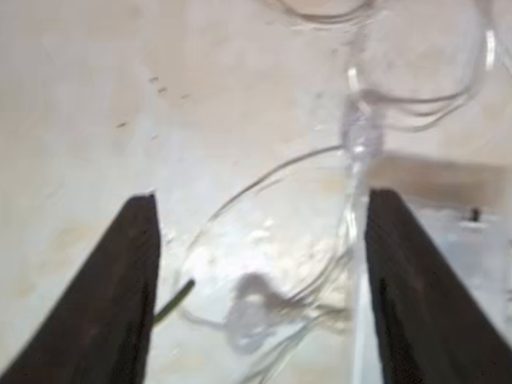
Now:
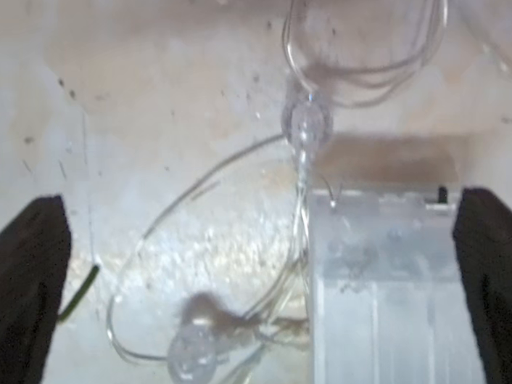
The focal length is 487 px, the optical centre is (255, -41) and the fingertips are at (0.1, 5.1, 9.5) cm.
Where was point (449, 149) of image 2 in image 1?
[484, 176]
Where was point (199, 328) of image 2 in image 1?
[252, 303]
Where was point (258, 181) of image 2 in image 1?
[313, 184]
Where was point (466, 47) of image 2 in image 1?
[507, 90]
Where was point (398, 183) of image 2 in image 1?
[436, 200]
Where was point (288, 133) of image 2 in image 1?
[345, 146]
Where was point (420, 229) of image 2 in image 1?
[454, 242]
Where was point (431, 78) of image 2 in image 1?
[473, 113]
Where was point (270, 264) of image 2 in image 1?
[318, 257]
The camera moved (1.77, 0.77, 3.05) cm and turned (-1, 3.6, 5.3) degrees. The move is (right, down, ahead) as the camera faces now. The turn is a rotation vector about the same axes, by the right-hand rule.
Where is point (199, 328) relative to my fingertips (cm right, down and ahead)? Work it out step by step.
Same point in image 1: (252, 303)
Lens distortion: small
Without the rotation = (252, 303) rotated by (1, -3.6, -5.3) degrees = (253, 291)
Parallax in x = 253 - 199 = 54 px
Pixels from centre = 253 - 255 = -2 px
Depth = (focal length * move right - pixels from centre * move ahead) / parallax = (487 * 1.77 - (-2) * 3.05) / 54 = (861.99 - (-6.1)) / 54 = 868.09 / 54 = 16.1 cm
Right of the camera: about -1.9 cm
Down from the camera: about 11.4 cm
Offset = (right, down, depth) - fingertips = (-1.9, 11.4, 16.1) - (0.1, 5.1, 9.5) = (-2.0, 6.3, 6.6) cm
Is that point where the fingertips would close? no
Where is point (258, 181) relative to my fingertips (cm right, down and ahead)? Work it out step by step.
Same point in image 1: (313, 184)
Lens distortion: small
Without the rotation = (313, 184) rotated by (1, -3.6, -5.3) degrees = (302, 167)
Parallax in x = 302 - 258 = 44 px
Pixels from centre = 302 - 255 = 47 px
Depth = (focal length * move right - pixels from centre * move ahead) / parallax = (487 * 1.77 - 47 * 3.05) / 44 = (861.99 - 143.35) / 44 = 718.64 / 44 = 16.3 cm
Right of the camera: about 0.1 cm
Down from the camera: about 6.9 cm
Offset = (right, down, depth) - fingertips = (0.1, 6.9, 16.3) - (0.1, 5.1, 9.5) = (0.0, 1.8, 6.8) cm
Is that point where the fingertips would close? no
